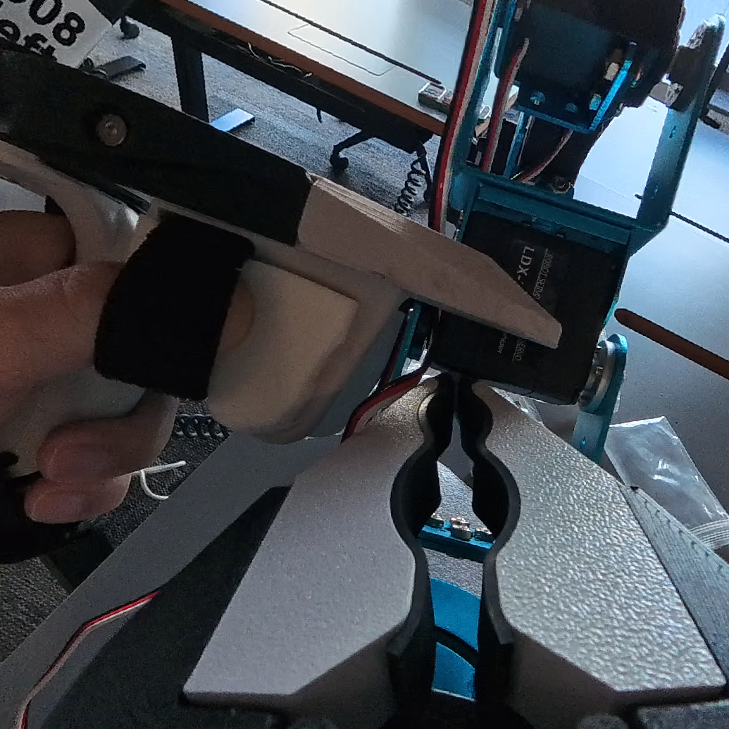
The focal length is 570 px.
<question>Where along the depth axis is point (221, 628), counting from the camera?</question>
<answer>7.3 cm</answer>
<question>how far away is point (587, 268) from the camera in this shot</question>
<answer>13.8 cm</answer>
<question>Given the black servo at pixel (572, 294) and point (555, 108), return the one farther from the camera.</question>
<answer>Point (555, 108)</answer>
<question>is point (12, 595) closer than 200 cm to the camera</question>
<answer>Yes</answer>
